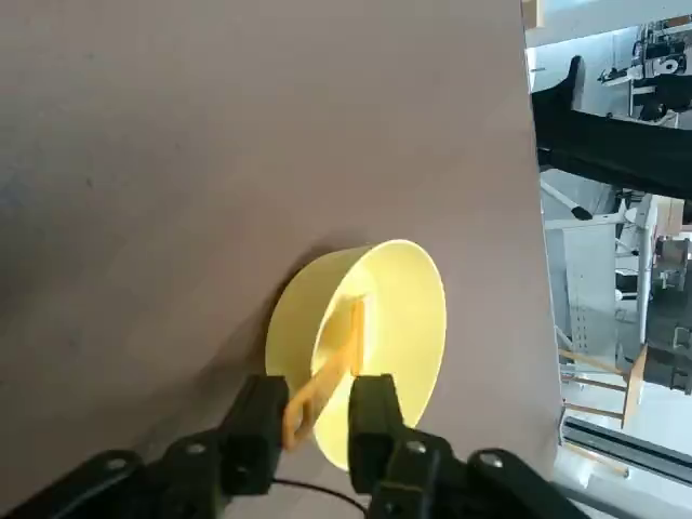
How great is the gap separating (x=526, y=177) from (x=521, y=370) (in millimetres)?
254

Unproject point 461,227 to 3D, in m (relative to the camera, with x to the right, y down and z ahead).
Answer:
(0.097, -0.032, 0.364)

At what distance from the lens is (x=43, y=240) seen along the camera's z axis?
134 millimetres

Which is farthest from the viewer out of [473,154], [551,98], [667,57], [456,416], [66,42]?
[667,57]

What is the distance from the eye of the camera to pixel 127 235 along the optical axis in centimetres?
15.4

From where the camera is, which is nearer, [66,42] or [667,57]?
[66,42]

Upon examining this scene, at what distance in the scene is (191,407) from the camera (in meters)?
0.182

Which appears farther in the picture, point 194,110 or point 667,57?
point 667,57

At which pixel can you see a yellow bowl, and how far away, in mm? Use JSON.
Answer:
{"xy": [406, 324], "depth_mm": 264}

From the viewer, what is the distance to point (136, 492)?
0.087 m

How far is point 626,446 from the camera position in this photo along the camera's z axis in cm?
85.6

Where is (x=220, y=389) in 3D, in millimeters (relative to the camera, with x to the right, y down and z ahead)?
(-59, 58, 192)

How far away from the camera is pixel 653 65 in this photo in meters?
2.021

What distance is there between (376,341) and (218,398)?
11.0 centimetres

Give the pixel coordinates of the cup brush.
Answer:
[344,349]

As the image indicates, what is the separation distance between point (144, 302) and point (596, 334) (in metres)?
2.835

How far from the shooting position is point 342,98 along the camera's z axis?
0.766ft

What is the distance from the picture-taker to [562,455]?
3.035m

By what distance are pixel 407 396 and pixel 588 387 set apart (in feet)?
10.989
